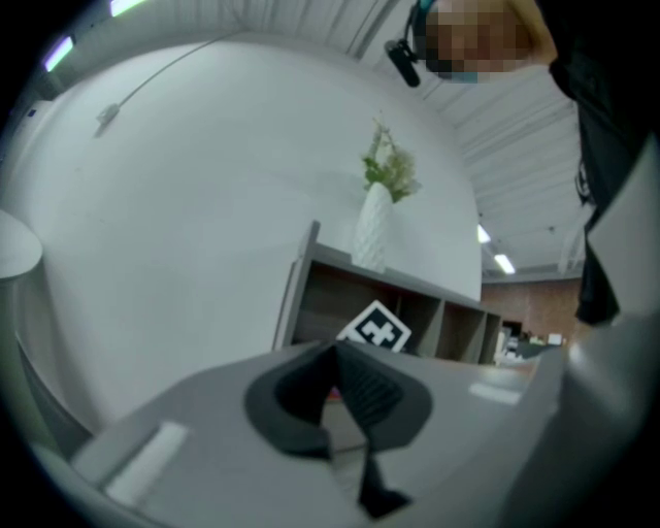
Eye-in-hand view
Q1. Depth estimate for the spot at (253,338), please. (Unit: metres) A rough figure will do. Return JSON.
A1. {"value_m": 0.29}

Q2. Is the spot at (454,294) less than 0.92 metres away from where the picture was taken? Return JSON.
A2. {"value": true}

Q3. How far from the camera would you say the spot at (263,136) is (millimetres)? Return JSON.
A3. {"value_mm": 331}

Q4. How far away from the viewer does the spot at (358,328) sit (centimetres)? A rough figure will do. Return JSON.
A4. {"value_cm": 17}

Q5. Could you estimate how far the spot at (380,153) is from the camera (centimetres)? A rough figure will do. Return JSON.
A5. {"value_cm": 31}

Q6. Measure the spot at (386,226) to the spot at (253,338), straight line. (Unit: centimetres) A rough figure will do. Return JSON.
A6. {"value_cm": 35}

